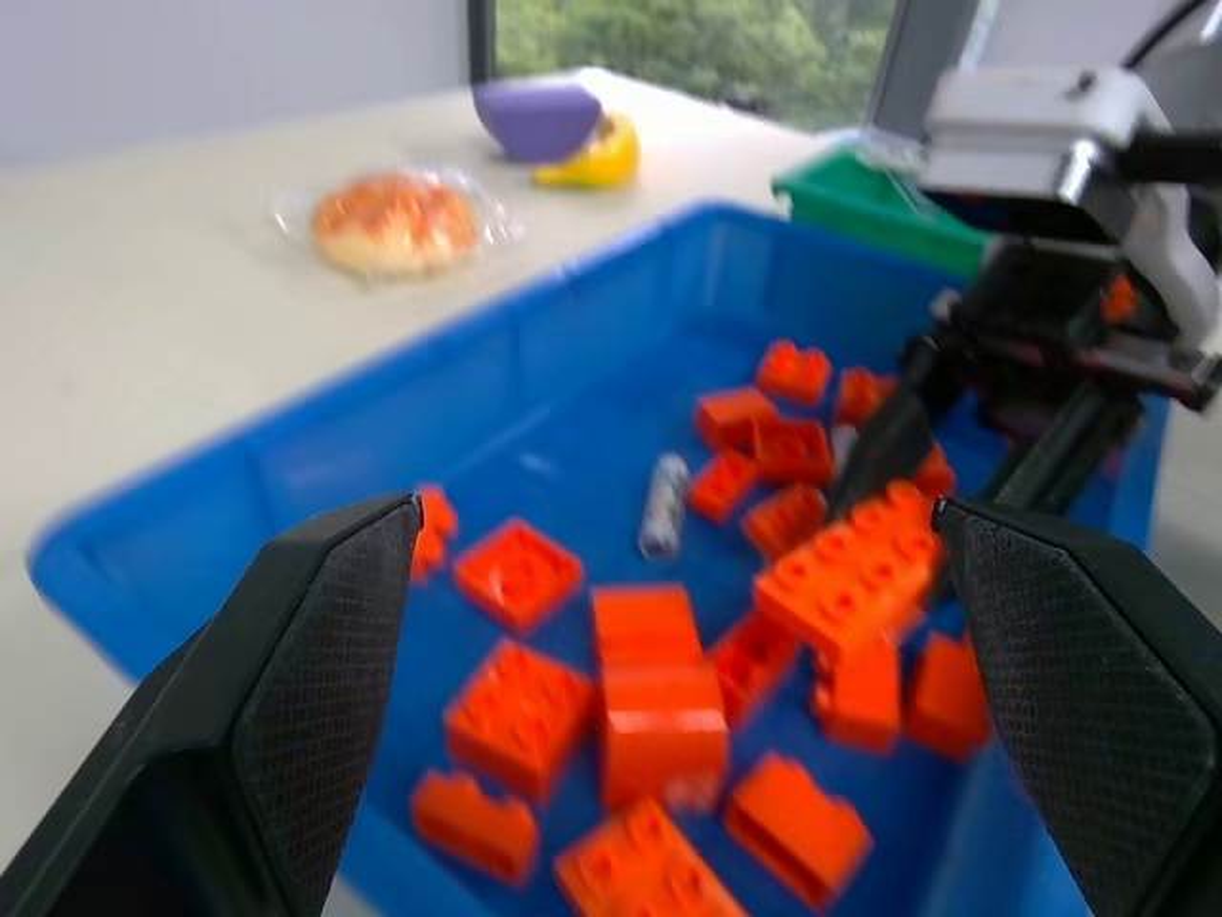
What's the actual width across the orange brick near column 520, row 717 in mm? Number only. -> 34
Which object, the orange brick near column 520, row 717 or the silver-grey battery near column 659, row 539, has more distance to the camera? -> silver-grey battery
